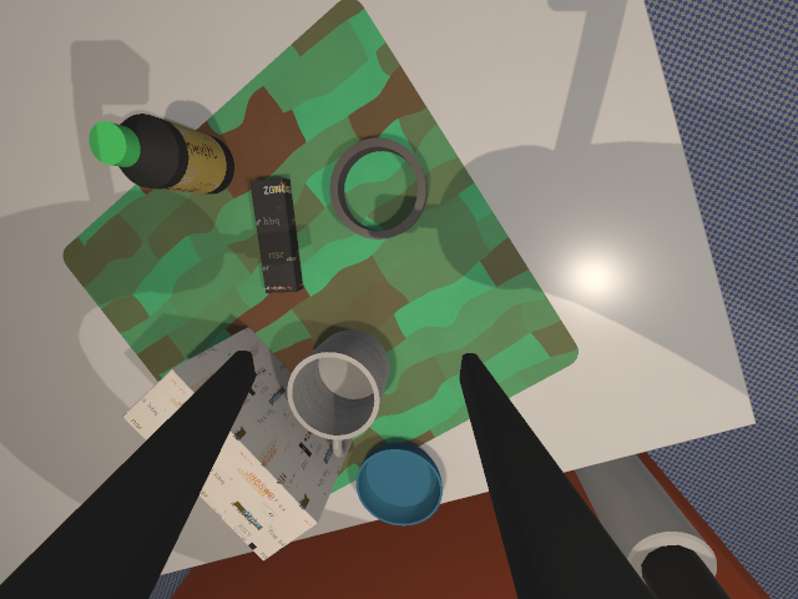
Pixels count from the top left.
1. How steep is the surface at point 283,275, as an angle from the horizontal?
0 deg.
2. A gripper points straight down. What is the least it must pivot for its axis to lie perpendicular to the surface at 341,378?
0 deg.
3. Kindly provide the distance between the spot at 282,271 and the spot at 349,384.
14 cm.
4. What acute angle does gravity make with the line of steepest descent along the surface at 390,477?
90 deg.
